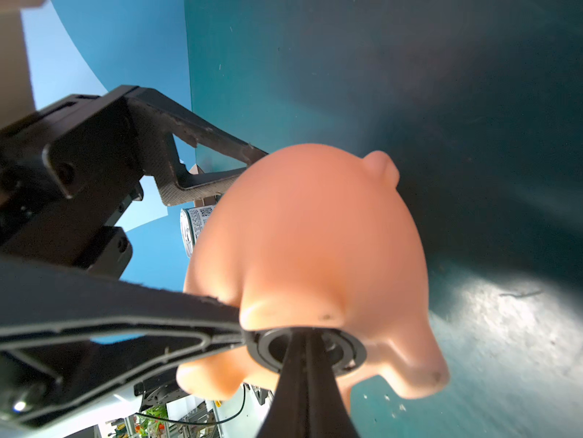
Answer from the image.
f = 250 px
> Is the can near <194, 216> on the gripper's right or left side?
It's left for the can near <194, 216>.
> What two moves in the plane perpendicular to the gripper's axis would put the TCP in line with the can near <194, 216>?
Go 15.2 cm to the left and 7.8 cm down.
